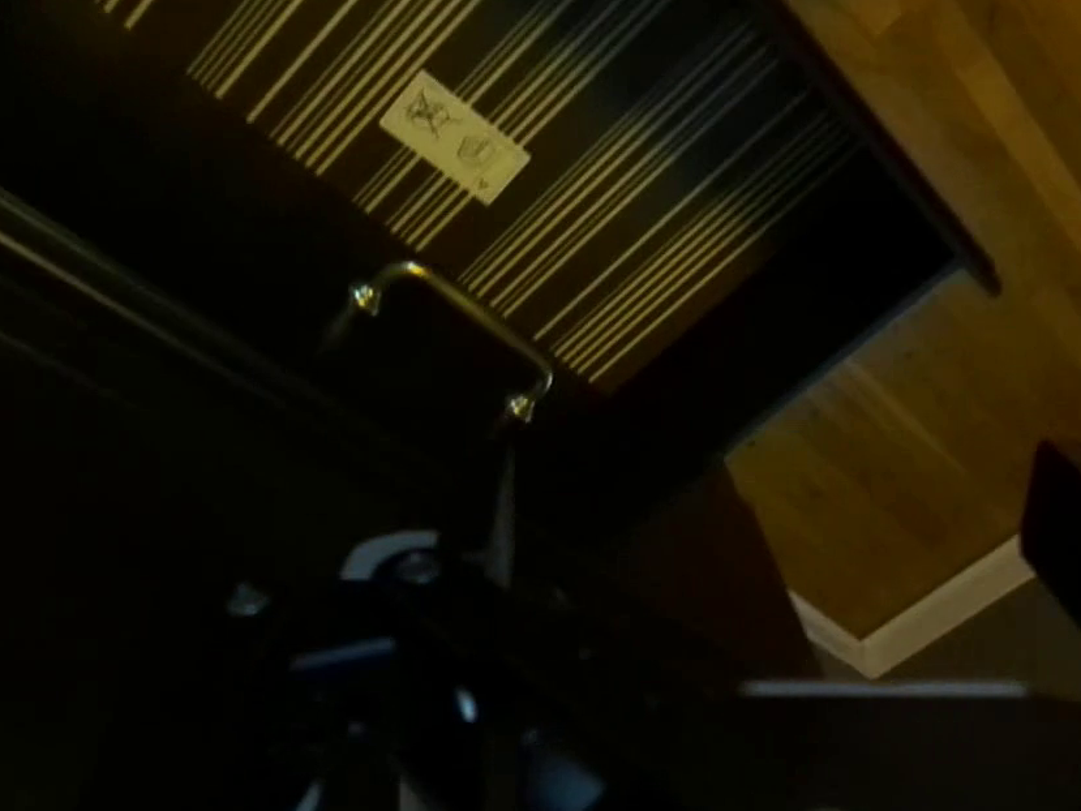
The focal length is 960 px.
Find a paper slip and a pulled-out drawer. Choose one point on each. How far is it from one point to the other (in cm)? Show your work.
Paper slip: at (454, 138), depth ≈ 67.9 cm
Pulled-out drawer: at (655, 260), depth ≈ 76.0 cm
Difference in the image plane ≈ 16.7 cm
Depth difference = 76.0 - 67.9 = 8.1 cm
Straight-line distance = √(difference in the image plane² + depth difference²) = √(16.7² + 8.1²) = 18.6 cm
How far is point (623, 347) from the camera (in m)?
0.803
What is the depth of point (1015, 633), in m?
2.167
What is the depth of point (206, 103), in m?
0.467
